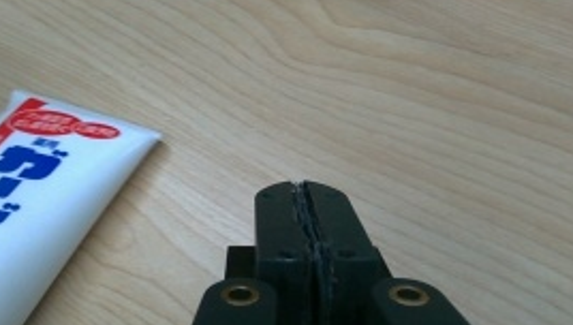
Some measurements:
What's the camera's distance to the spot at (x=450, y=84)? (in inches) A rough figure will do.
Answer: 7 in.
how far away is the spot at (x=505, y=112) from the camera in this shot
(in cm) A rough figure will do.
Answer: 16 cm.
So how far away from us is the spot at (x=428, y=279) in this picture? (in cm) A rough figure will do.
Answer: 14 cm.
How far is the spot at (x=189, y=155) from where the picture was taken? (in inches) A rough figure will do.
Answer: 7 in.
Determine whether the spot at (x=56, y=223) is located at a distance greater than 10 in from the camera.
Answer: No.
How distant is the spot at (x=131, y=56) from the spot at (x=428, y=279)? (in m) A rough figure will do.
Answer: 0.14 m.
